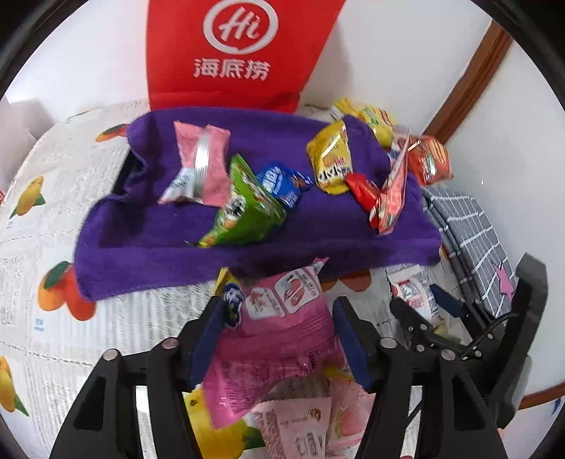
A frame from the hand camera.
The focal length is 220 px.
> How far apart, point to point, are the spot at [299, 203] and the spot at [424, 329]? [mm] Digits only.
166
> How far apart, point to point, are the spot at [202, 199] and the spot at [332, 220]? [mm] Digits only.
126
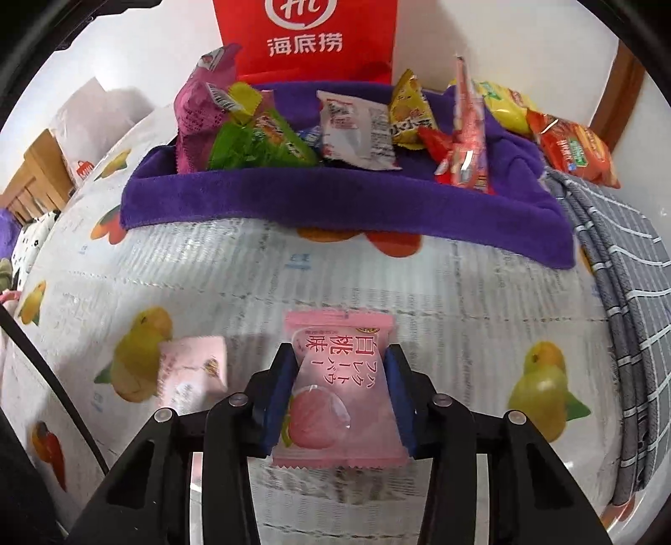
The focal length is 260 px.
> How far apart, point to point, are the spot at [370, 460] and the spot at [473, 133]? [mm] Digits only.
198
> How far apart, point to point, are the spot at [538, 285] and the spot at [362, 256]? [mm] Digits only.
127
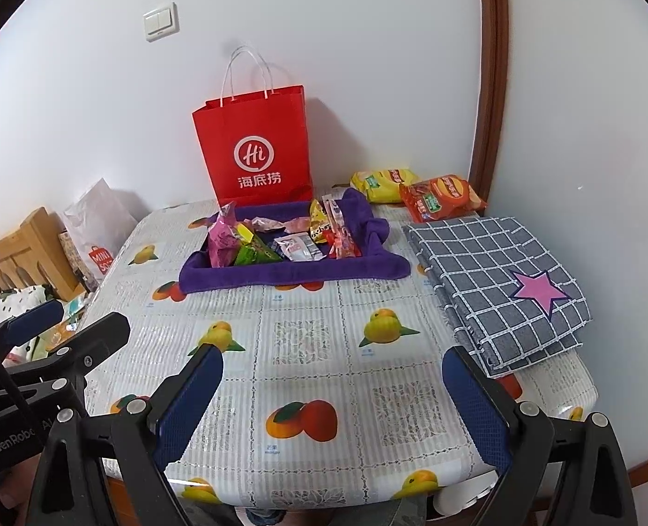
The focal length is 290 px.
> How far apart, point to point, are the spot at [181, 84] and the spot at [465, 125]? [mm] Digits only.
733
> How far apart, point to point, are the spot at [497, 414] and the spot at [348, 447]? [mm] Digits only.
252
